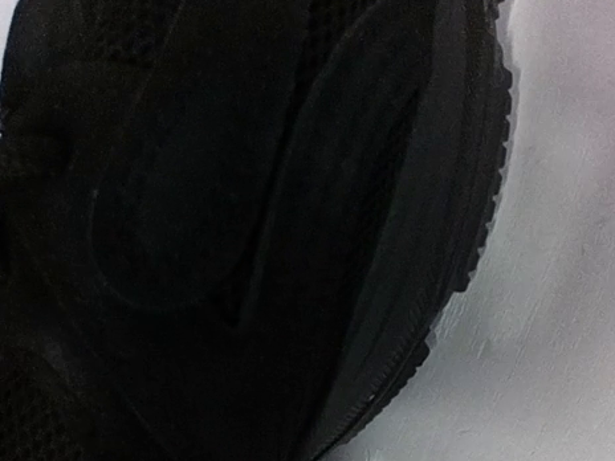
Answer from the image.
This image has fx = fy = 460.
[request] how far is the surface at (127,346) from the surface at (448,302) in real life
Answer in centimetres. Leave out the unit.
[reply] 6.5
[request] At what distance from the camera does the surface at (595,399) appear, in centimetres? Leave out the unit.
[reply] 7.7
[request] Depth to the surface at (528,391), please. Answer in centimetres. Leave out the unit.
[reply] 8.5
